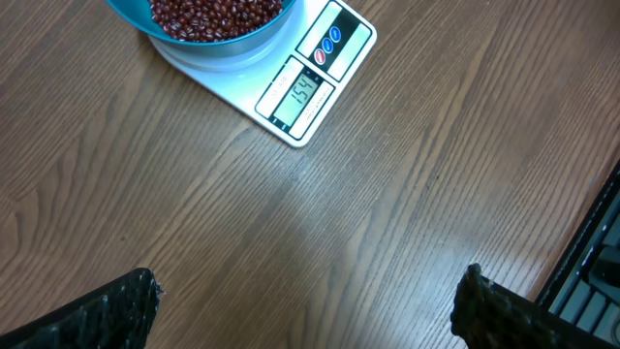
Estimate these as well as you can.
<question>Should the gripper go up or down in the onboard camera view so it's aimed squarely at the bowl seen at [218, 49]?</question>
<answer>up</answer>
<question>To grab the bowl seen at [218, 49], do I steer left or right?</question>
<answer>left</answer>
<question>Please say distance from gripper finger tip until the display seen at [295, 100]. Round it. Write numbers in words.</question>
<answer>ten inches</answer>
